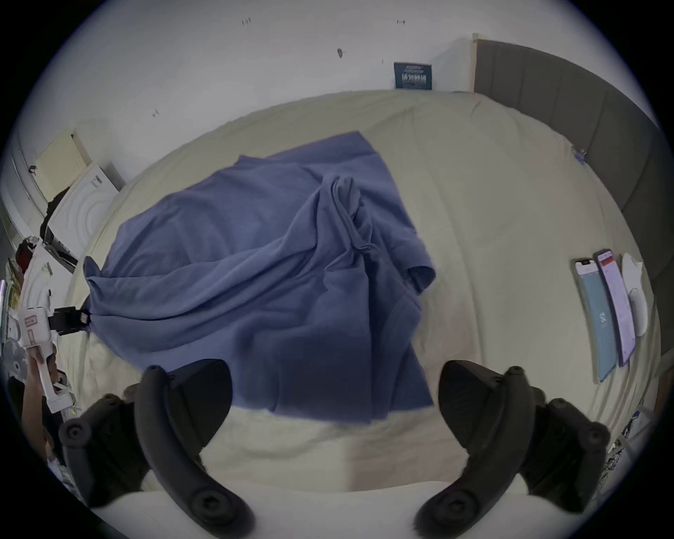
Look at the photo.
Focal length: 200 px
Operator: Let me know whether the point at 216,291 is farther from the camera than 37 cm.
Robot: No.
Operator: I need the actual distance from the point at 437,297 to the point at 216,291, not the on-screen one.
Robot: The estimated distance from the point at 216,291 to the point at 437,297 is 20.7 cm.
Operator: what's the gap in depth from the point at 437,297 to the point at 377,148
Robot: Along the optical axis, the point at 377,148 is offset behind the point at 437,297 by 10.5 cm.
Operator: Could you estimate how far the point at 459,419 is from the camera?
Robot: The point at 459,419 lies at roughly 7.8 cm from the camera.
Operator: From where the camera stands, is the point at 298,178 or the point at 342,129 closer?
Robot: Between the point at 298,178 and the point at 342,129, the lens is nearest to the point at 298,178.
